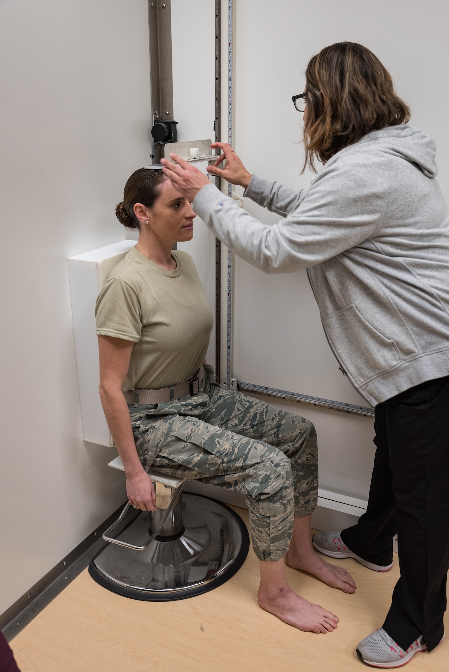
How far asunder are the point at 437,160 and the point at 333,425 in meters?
1.01

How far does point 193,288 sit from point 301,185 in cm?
53

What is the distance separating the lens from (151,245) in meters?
1.64

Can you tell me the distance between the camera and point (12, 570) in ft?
5.24

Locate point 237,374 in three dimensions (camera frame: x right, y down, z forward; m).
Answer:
(0.05, 0.16, 2.18)

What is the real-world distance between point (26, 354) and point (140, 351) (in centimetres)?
34

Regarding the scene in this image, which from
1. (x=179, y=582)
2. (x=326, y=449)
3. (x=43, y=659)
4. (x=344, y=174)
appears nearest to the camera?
(x=344, y=174)

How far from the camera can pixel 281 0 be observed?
171 cm

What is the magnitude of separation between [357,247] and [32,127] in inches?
38.0

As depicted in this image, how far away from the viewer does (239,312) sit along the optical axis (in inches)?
82.3

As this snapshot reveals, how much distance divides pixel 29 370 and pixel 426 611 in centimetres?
132

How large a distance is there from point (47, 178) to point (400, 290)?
1.06 m

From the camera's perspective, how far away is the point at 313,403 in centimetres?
204

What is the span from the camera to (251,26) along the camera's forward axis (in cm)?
178

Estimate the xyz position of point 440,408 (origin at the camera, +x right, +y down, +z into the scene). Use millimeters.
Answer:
(525, 176, 1284)

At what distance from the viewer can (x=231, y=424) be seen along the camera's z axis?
1820mm

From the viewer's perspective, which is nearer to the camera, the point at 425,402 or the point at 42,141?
the point at 425,402

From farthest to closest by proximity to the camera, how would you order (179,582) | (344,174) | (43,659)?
1. (179,582)
2. (43,659)
3. (344,174)

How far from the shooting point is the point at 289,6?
1698 millimetres

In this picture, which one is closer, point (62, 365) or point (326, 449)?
point (62, 365)

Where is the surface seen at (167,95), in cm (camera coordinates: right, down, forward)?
(-22, -92, 201)

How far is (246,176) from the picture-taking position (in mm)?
1722

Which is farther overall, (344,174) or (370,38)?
(370,38)
